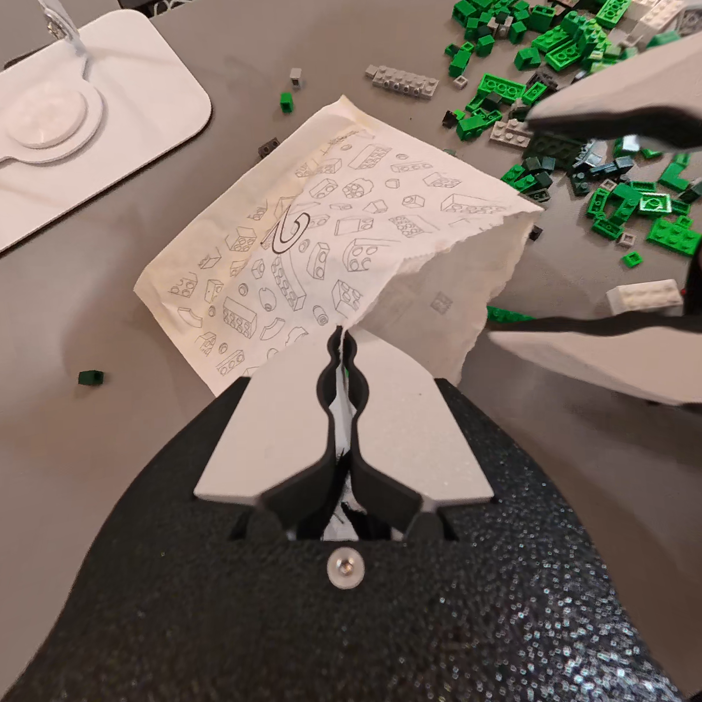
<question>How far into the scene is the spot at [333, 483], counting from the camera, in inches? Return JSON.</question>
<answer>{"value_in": 7.0}</answer>
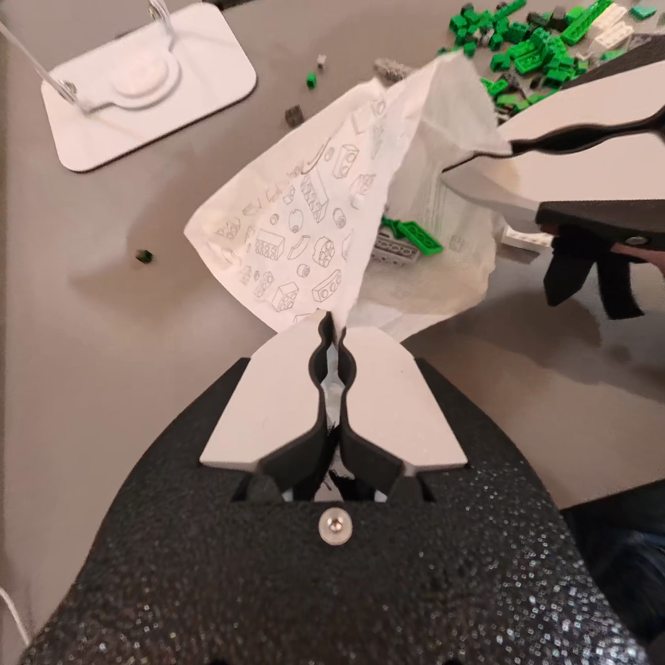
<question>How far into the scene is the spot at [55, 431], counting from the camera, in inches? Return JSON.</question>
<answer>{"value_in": 8.9}</answer>
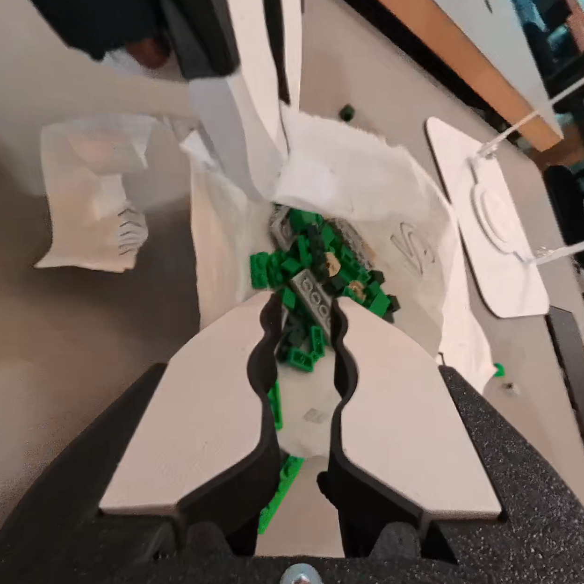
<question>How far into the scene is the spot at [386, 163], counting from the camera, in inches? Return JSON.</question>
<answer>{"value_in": 4.7}</answer>
